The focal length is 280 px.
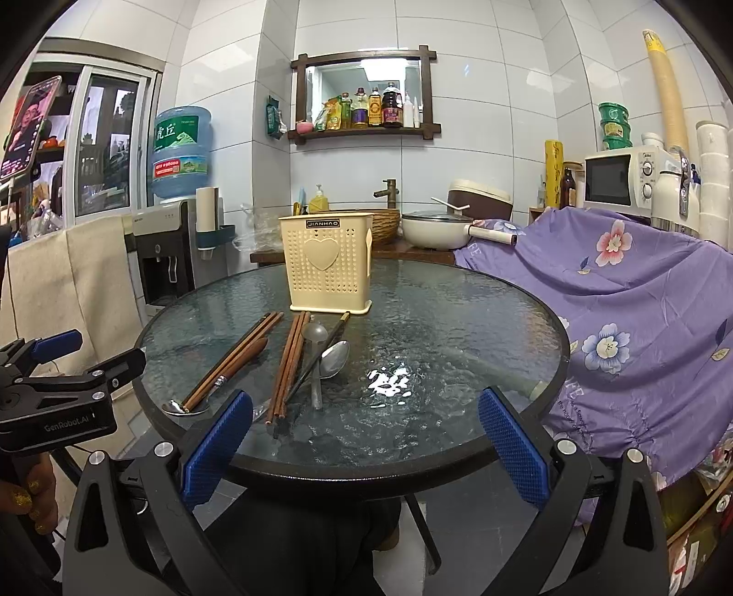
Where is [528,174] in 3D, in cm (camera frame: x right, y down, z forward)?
(86.2, -71.3, 119.0)

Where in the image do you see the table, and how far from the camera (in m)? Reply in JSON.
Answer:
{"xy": [458, 321], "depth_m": 0.420}

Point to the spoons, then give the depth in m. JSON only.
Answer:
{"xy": [332, 360], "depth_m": 0.291}

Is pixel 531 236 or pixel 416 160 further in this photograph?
pixel 416 160

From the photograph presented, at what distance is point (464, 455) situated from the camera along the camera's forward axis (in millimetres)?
180

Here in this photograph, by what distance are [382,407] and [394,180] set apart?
4.052ft

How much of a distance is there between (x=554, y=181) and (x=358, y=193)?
0.999 m

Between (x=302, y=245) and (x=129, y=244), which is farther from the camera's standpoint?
(x=129, y=244)

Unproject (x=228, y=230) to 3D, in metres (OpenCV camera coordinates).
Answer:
(-0.548, -0.313, 0.995)

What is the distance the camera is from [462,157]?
1224 mm

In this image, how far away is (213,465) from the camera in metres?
0.073

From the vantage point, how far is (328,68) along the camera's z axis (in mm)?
1108

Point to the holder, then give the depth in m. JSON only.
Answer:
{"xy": [328, 271], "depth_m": 0.431}

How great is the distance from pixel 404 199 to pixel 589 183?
911 mm

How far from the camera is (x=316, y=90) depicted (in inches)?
46.25

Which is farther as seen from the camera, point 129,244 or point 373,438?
point 129,244

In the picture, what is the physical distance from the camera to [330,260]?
0.422 metres

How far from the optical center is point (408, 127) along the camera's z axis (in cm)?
113.2

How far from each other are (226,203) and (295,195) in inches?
17.60

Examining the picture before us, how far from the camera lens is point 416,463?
0.178 m
